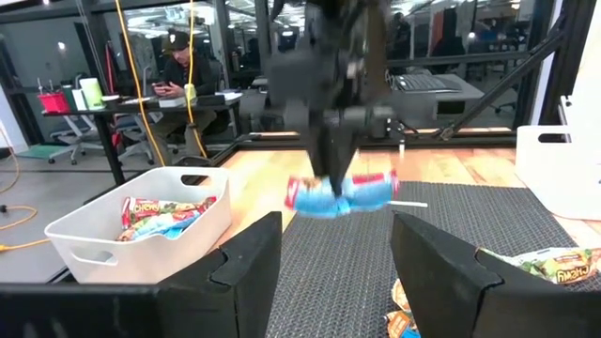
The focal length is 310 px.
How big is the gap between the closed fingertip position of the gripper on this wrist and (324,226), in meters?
0.34

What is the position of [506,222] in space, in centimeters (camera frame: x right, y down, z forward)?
(28.2, 6.9, 41.8)

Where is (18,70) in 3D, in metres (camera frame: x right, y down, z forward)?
(-3.389, -1.205, 3.583)

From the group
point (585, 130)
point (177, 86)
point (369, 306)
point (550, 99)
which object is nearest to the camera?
point (369, 306)

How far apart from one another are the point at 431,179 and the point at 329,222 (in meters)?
0.24

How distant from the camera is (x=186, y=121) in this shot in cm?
244.3

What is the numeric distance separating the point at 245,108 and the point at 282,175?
34.7 cm

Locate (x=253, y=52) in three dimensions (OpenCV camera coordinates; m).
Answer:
(-0.551, -1.320, 3.333)

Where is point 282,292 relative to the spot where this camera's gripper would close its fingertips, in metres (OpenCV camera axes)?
(-0.033, 0.111, 0.218)

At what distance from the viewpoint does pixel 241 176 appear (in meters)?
0.66

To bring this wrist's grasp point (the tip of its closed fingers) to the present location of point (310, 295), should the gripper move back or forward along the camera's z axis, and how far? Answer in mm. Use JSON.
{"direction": "forward", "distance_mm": 211}

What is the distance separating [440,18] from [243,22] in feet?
6.43

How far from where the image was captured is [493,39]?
8.801 ft

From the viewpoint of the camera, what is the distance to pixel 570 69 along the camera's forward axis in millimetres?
609

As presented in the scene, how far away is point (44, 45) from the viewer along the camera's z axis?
3.45 meters

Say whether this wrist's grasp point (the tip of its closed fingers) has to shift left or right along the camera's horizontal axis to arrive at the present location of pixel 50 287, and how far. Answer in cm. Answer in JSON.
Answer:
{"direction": "left", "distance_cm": 4.0}

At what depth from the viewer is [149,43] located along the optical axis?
327.8cm

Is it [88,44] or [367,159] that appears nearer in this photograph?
[367,159]

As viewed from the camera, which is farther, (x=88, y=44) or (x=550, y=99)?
(x=88, y=44)

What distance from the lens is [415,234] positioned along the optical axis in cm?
8.4

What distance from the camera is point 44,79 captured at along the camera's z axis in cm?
357.8

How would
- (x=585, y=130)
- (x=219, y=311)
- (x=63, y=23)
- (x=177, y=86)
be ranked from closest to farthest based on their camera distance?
(x=219, y=311) < (x=585, y=130) < (x=177, y=86) < (x=63, y=23)

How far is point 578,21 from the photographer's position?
57.4 cm

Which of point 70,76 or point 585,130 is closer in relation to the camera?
point 585,130

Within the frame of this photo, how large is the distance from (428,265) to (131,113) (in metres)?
2.46

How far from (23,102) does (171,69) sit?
2486mm

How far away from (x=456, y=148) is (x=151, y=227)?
65.3cm
